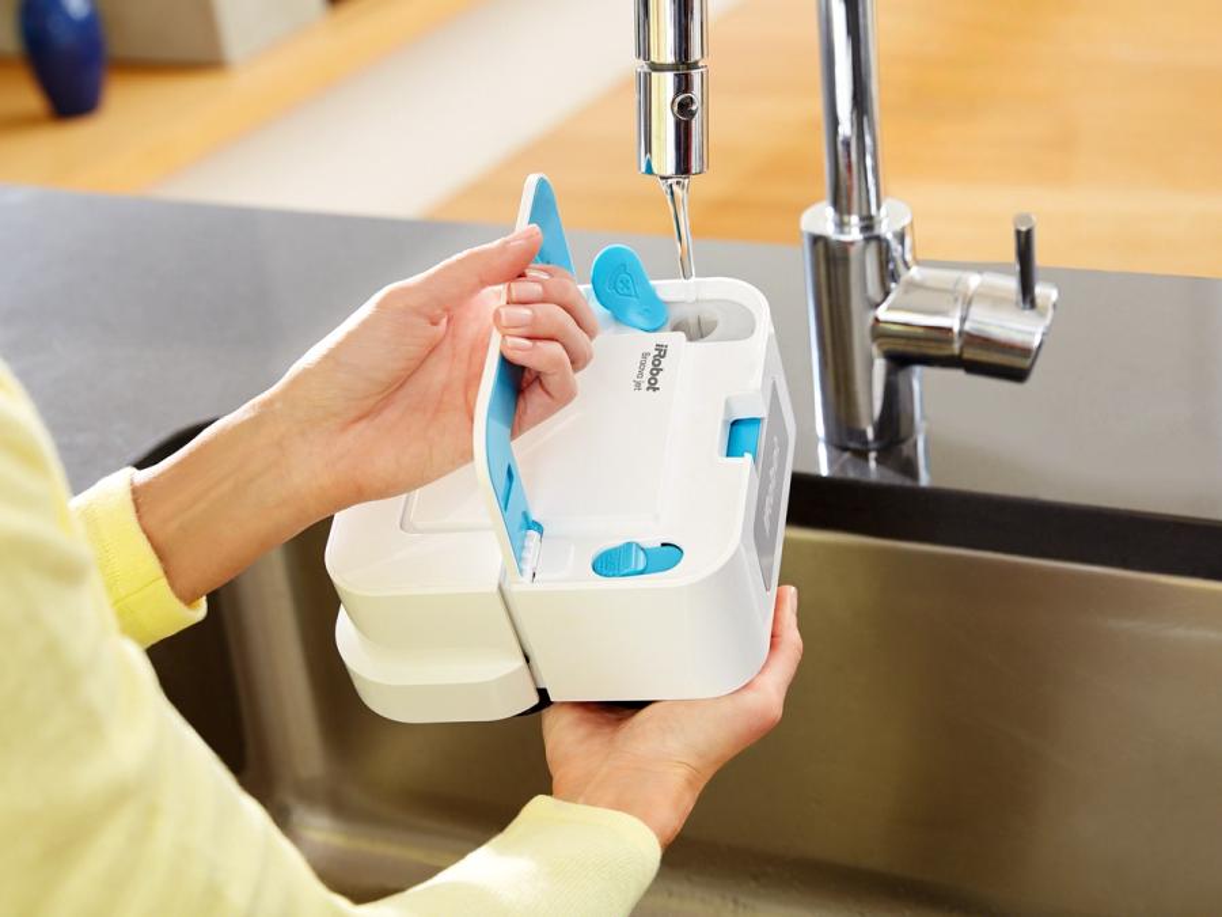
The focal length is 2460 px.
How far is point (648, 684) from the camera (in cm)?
89.6
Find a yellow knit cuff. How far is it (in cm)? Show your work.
Position in the image: (131, 563)
Edge pixels: (95, 484), (164, 636)
Apparent size = √((164 − 95)² + (636 − 484)²) = 167 px
Real size ≈ 6.6 cm
Depth = focal length × real size ÷ apparent size = 2460 × 6.6 ÷ 167 = 97.2 cm
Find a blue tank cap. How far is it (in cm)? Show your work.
Position in the image: (626, 290)
Edge pixels: (600, 252), (656, 330)
Apparent size = √((656 − 600)² + (330 − 252)²) = 96 px
Real size ≈ 3.9 cm
Depth = focal length × real size ÷ apparent size = 2460 × 3.9 ÷ 96 = 99.9 cm
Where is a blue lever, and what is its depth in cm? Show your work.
Position in the image: (636, 560)
Edge pixels: (591, 565), (682, 556)
Apparent size = √((682 − 591)² + (565 − 556)²) = 91 px
Real size ≈ 3.2 cm
Depth = focal length × real size ÷ apparent size = 2460 × 3.2 ÷ 91 = 86.5 cm
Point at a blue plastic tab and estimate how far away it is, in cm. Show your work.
Position in the image: (512, 376)
Edge pixels: (520, 572), (545, 178)
Apparent size = √((545 − 520)² + (572 − 178)²) = 395 px
Real size ≈ 14.3 cm
Depth = focal length × real size ÷ apparent size = 2460 × 14.3 ÷ 395 = 89.1 cm
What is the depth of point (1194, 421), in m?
1.060
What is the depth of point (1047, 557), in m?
1.040
